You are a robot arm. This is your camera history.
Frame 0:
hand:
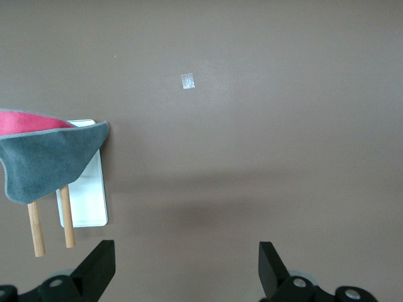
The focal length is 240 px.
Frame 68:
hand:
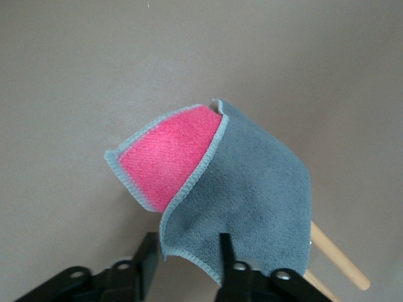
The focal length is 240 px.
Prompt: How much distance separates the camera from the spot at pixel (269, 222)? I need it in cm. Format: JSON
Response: {"result_cm": 17.6}

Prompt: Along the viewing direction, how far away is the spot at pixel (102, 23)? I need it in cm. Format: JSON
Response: {"result_cm": 28.0}

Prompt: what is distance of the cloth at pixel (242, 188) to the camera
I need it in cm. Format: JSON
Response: {"result_cm": 17.4}

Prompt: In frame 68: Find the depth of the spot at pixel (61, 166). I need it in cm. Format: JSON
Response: {"result_cm": 26.5}

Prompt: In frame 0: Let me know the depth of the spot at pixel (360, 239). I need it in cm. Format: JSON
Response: {"result_cm": 54.9}

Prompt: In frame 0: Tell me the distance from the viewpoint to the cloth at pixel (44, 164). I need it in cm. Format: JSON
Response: {"result_cm": 38.0}

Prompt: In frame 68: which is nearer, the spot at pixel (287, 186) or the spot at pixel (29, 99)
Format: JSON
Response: {"result": "spot at pixel (287, 186)"}

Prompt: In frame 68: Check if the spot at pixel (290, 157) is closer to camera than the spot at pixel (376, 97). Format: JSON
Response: {"result": true}

